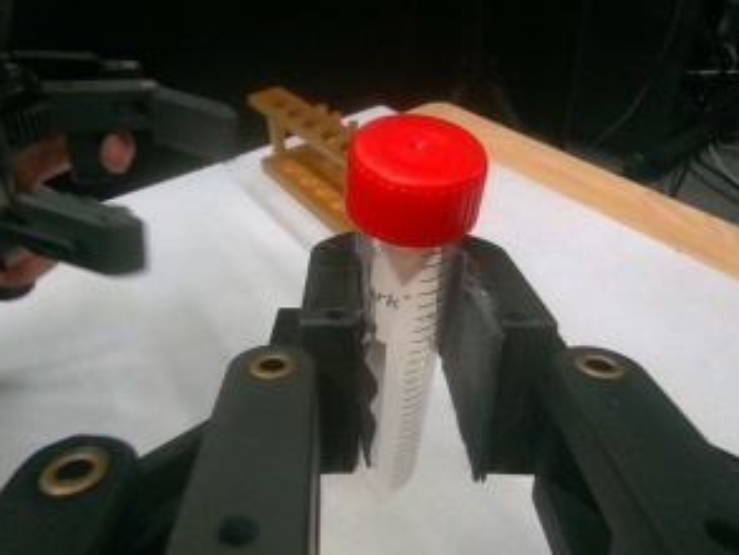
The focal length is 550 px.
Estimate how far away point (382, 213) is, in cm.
7.6
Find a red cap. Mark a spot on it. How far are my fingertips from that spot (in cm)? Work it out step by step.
Where the fingertips would meet: at (393, 283), depth ≈ 11.2 cm
Red cap: at (414, 157), depth ≈ 7.7 cm
Ahead = object depth - fingertip depth = 7.7 - 11.2 = -3.5 cm
Right of the fingertips ≈ 0.0 cm
Down from the fingertips ≈ -2.0 cm
Straight-line distance = √(ahead² + right² + down²) = √((-3.5)² + 0.0² + (-2.0)²) = 4.0 cm
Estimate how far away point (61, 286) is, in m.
0.458
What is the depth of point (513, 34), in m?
1.597
